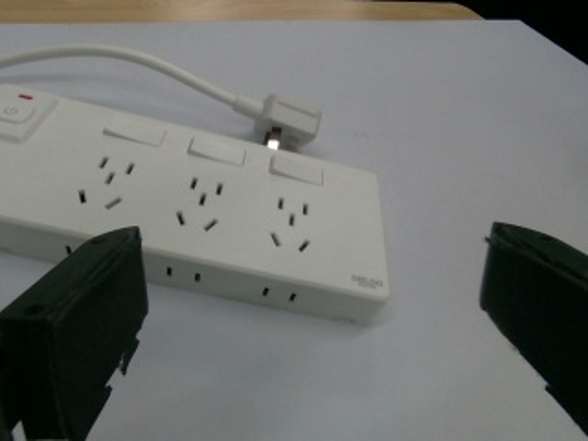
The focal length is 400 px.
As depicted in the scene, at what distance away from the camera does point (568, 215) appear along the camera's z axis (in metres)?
0.30

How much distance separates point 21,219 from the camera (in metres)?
0.16

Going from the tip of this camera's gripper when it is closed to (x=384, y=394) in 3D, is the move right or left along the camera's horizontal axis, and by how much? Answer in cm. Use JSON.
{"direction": "right", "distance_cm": 3.7}

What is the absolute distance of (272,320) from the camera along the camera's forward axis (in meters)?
0.19

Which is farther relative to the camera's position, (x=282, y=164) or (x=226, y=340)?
(x=282, y=164)

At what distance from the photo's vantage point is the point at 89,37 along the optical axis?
0.968 feet

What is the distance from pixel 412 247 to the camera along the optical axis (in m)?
0.24

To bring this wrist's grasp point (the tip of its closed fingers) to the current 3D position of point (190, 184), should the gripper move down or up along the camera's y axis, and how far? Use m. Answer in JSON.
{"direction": "up", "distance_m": 0.025}

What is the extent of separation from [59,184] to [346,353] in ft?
0.50

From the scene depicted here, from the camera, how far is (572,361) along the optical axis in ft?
0.24

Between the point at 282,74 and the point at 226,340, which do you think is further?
the point at 282,74

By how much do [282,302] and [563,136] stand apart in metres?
0.35

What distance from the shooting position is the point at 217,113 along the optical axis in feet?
0.90

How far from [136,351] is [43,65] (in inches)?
8.52

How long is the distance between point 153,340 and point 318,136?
0.601ft

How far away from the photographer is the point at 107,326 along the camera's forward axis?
7.3cm

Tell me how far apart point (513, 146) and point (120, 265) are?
0.36 metres

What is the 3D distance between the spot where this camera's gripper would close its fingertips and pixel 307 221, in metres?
0.08

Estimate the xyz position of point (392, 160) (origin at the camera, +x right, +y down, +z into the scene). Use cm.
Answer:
(7.0, -4.3, 29.3)

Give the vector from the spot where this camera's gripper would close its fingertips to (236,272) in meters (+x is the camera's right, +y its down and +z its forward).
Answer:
(-0.029, 0.015, 0.058)

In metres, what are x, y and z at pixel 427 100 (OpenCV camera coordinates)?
(0.119, -0.109, 0.366)

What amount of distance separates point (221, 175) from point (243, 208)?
0.93 inches

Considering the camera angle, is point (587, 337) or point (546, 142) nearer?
point (587, 337)

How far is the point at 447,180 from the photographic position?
0.965 ft

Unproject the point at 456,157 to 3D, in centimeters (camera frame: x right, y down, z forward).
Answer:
(12.6, -4.9, 31.8)

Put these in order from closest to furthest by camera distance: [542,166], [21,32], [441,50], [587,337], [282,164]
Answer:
[587,337], [282,164], [21,32], [542,166], [441,50]

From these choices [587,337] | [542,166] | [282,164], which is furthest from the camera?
[542,166]
